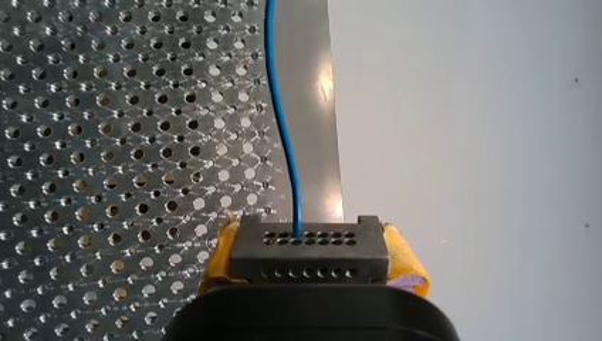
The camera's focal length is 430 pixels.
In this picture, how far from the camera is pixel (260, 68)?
~33.0 centimetres
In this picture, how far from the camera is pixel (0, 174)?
~29.4 centimetres
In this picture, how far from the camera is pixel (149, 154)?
~31.3 centimetres
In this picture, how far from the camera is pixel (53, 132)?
~30.1 centimetres
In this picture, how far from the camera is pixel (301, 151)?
~33.6 centimetres
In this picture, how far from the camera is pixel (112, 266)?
~30.9 centimetres
